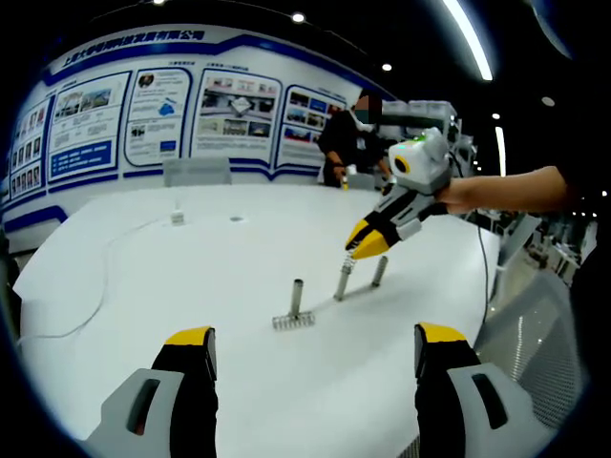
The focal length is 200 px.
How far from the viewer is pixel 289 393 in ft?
0.48

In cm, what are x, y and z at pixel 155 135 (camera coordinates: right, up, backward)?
(-155.8, 98.1, -138.0)

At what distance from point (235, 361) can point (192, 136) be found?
217.1 cm

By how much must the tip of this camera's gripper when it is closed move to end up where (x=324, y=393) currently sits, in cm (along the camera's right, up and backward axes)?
(0.8, -9.7, -3.6)

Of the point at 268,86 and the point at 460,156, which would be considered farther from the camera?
the point at 460,156

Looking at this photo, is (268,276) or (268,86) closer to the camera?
(268,276)

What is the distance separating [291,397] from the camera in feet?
0.47

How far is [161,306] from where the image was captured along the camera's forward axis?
20.6cm

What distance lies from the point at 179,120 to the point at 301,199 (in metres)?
1.72

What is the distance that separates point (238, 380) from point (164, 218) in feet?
1.71

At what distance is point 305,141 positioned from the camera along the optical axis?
7.848 ft

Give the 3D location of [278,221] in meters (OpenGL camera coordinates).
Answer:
(-0.097, 0.034, -0.580)

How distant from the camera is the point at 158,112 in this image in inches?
50.74

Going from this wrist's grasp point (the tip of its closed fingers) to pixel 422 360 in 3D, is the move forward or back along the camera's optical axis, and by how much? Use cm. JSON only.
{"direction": "back", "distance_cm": 4.7}

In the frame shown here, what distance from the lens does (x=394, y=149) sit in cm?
23.6

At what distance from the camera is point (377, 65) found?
8.138 ft

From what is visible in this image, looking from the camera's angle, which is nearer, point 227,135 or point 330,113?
point 227,135

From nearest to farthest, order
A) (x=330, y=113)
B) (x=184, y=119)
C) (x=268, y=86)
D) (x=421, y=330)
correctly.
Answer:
1. (x=421, y=330)
2. (x=184, y=119)
3. (x=268, y=86)
4. (x=330, y=113)

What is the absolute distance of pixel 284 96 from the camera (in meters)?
1.99

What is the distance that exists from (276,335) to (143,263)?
0.28 m

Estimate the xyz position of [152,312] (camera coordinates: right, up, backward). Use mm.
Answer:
(-211, -105, -191)

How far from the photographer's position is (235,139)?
6.305ft

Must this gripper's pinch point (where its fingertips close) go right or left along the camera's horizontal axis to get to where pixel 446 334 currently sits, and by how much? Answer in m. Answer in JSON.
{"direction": "right", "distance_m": 0.067}

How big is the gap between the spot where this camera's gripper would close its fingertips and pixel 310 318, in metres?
0.15

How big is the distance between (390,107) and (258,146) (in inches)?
75.08

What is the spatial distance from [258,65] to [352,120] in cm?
137.2

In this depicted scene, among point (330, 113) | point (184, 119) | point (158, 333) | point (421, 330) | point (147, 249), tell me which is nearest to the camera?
point (421, 330)
